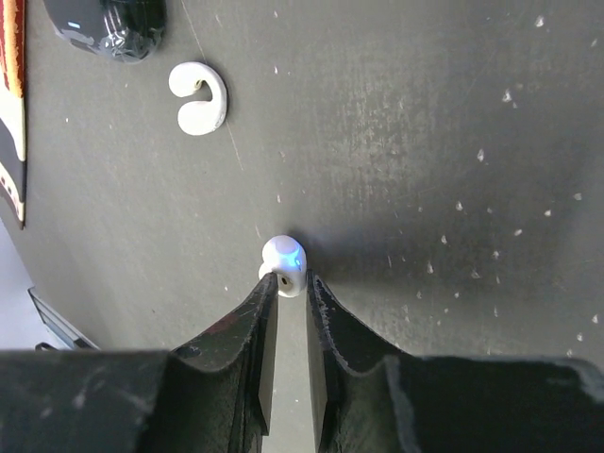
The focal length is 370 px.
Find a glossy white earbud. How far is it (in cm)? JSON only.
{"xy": [284, 261], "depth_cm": 14.3}
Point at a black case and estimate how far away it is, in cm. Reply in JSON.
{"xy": [109, 23], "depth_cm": 13.8}
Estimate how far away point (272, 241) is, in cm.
15.0
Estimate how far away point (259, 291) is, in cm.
11.9
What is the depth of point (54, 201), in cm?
34.9
